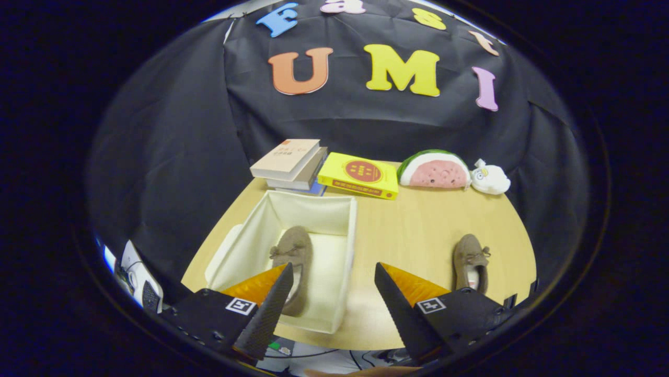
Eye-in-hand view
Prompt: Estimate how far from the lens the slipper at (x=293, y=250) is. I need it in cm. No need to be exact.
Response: 29 cm

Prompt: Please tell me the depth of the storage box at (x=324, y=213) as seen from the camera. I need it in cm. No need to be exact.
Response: 33 cm

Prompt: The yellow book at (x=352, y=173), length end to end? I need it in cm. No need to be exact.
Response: 26 cm

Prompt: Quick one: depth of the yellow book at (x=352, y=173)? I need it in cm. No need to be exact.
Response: 55 cm

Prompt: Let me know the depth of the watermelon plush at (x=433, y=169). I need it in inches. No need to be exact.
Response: 21 in

